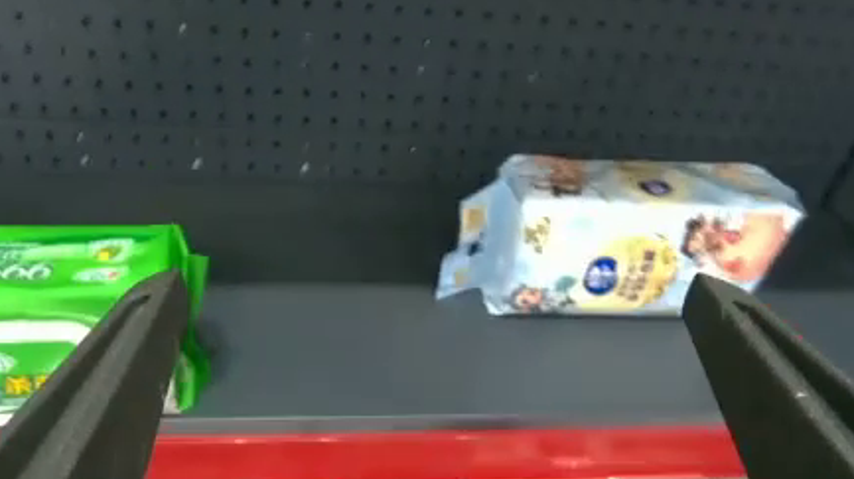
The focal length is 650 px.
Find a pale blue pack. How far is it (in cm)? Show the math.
Location: (592, 235)
Edge pixels: (460, 235), (789, 235)
Size in the image = 789 - 460 = 329 px
Real size ~ 23.4 cm
Depth = focal length * real size / size in the image = 650 * 23.4 / 329 = 46.2 cm
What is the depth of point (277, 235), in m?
0.560
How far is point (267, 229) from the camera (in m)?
0.568
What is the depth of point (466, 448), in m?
0.411
